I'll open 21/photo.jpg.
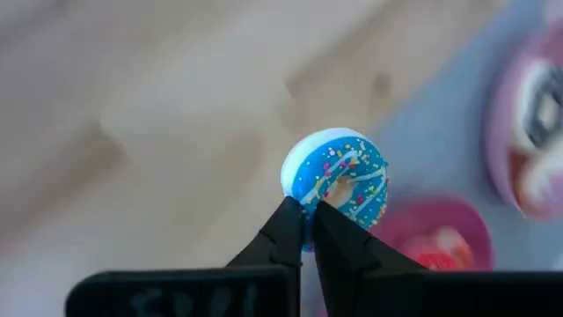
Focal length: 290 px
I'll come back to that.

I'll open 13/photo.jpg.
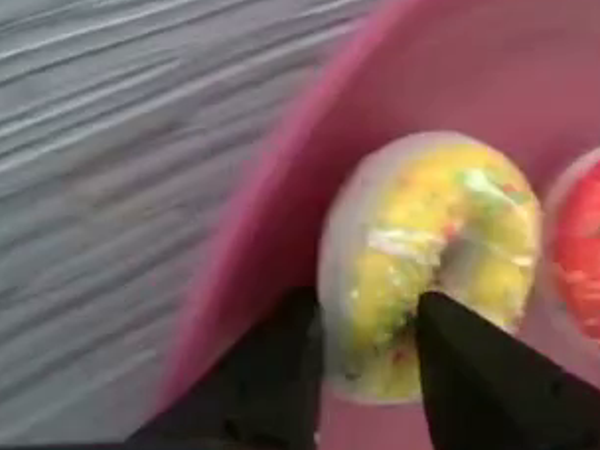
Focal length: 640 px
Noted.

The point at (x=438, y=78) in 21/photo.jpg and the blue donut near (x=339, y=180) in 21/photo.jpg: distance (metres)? 0.188 m.
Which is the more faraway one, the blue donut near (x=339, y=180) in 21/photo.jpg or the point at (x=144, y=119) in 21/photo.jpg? The point at (x=144, y=119) in 21/photo.jpg.
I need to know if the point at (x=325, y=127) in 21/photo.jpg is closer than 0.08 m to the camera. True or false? False.
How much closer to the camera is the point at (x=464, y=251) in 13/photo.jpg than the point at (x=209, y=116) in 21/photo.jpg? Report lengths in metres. 0.059 m.
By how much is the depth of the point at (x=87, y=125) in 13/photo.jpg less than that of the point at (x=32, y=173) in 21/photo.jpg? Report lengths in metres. 0.047 m.
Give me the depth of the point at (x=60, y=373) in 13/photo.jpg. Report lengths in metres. 0.101 m.
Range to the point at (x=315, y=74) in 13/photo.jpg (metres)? 0.110 m.
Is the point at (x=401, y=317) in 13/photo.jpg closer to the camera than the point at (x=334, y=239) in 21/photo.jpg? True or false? False.
